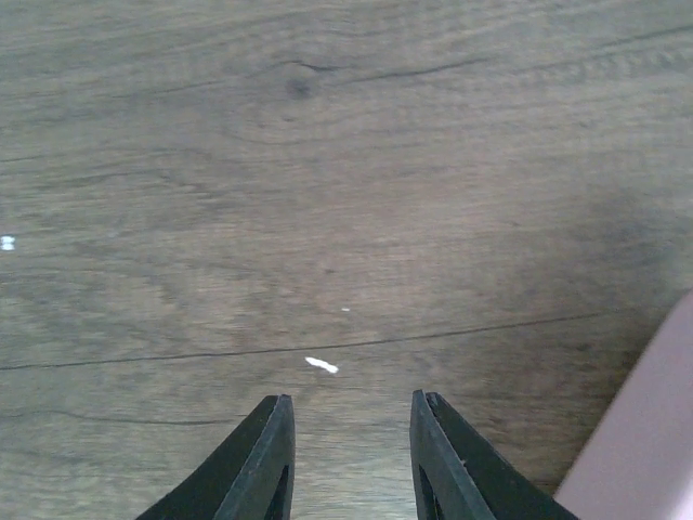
[request] Is the small white fleck at column 314, row 362 to the gripper's left or to its right? Reply in plain English.
[reply] That's left.
[request] The small white fleck at column 314, row 362: how far in front of the fingers, along the direction the hand points? No need to be exact. Reply in plain English.
[reply] Estimated 4 inches.
